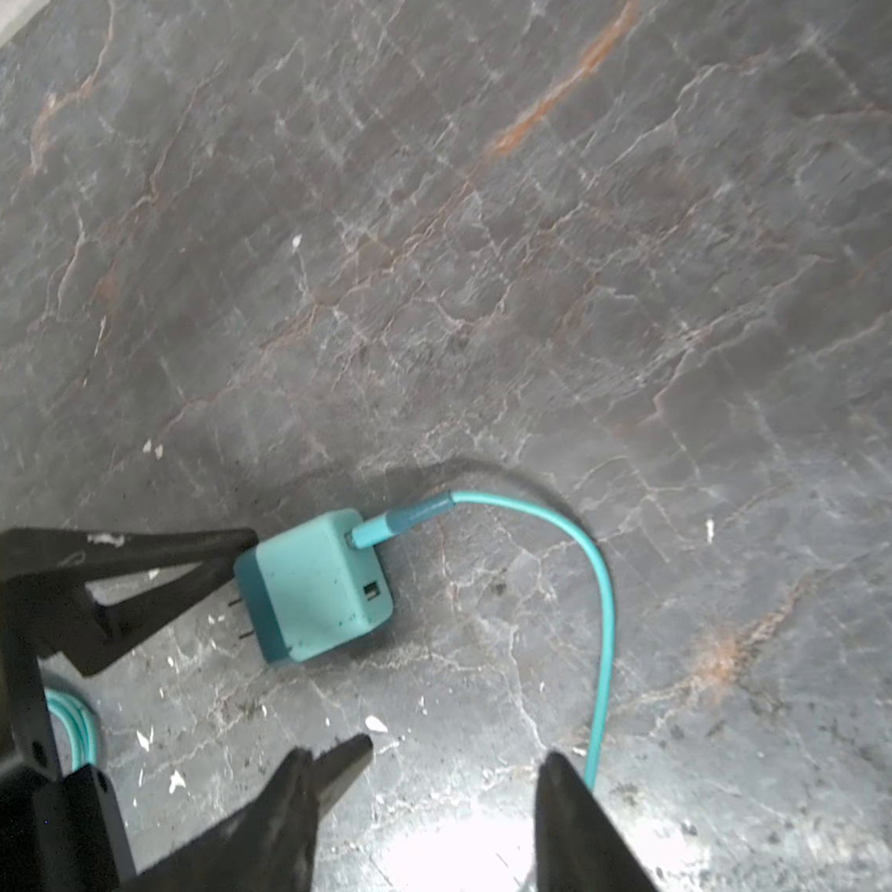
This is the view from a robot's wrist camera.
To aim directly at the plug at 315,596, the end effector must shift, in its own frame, down.
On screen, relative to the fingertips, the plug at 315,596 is higher.
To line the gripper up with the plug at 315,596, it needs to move 35 mm left.
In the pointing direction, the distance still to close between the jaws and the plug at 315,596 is 82 mm.
